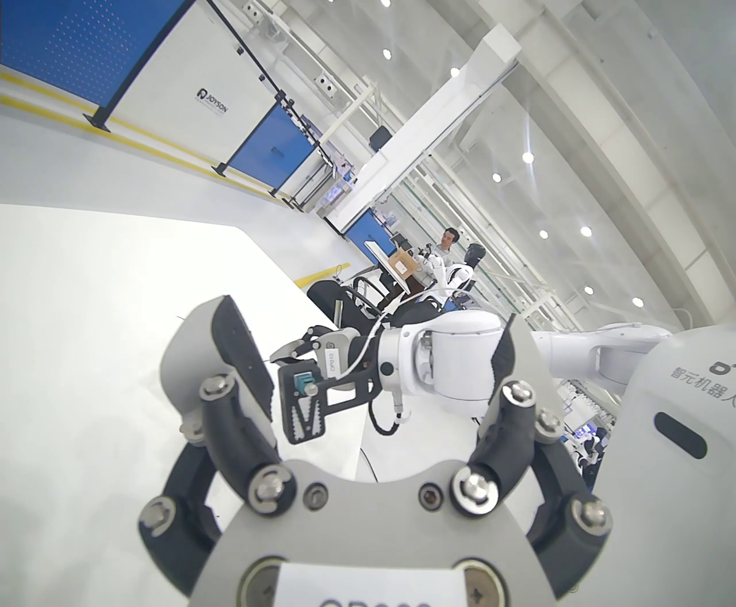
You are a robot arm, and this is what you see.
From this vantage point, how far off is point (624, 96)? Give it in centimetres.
261.7 cm

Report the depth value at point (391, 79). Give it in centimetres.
466.3 cm

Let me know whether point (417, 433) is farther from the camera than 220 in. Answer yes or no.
no

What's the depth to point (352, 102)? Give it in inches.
183.0 in

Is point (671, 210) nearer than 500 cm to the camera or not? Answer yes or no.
yes

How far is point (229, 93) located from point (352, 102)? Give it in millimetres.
2830 mm

